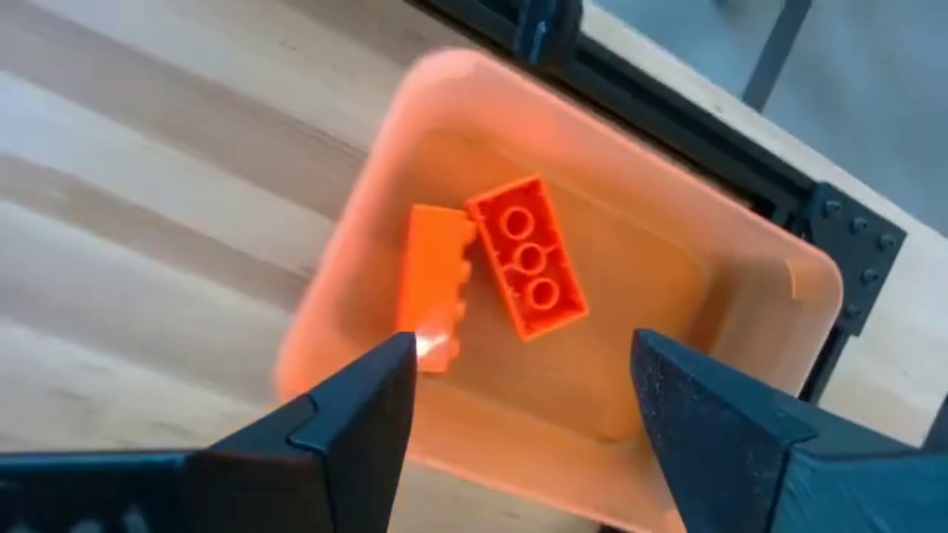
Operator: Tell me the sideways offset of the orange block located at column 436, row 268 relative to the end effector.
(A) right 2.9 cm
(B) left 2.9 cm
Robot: B
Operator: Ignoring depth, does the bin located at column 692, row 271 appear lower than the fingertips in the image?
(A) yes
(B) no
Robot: B
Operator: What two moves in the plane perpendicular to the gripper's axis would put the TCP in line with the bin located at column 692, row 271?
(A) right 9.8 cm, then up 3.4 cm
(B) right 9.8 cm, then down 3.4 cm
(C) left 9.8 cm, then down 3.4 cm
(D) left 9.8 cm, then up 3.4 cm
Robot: B
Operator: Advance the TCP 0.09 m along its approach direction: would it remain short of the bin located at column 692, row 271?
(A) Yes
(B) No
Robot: A
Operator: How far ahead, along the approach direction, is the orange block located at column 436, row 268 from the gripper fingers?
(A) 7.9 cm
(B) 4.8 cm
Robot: A
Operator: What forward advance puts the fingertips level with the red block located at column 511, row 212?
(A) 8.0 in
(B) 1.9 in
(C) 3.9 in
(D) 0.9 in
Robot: C
